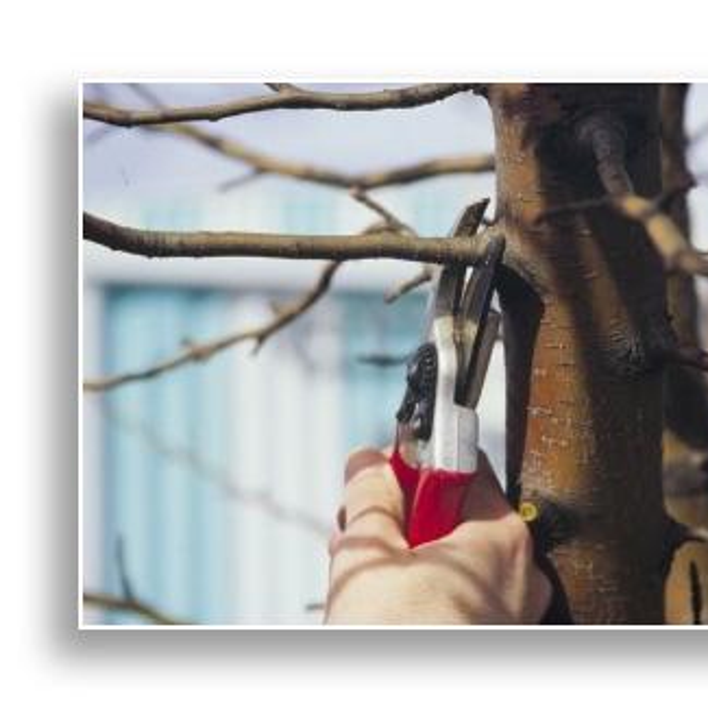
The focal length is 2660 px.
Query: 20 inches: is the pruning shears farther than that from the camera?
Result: yes
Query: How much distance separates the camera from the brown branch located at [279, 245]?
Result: approx. 41.7 inches
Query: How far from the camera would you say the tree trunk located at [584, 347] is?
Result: approx. 42.8 inches
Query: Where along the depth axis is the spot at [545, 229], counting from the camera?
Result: approx. 42.6 inches
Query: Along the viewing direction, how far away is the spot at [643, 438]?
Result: approx. 43.4 inches
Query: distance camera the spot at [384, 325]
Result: approx. 57.1 inches
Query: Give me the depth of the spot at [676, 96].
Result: approx. 50.7 inches
